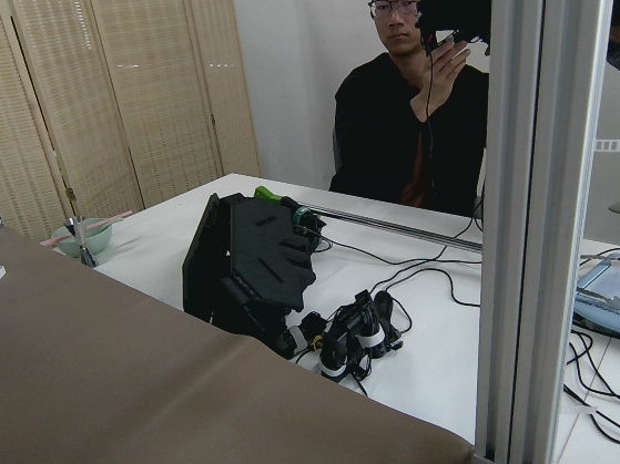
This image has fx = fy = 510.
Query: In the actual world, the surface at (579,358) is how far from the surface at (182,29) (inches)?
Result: Estimated: 75.0 in.
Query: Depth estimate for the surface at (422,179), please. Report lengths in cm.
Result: Approximately 134.9 cm.
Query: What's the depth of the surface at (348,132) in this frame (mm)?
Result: It's about 1391 mm away.
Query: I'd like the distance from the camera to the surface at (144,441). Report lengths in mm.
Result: About 558 mm from the camera.
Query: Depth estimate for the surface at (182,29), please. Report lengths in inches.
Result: I'd estimate 81.7 in.
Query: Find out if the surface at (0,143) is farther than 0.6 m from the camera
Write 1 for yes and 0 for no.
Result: 1
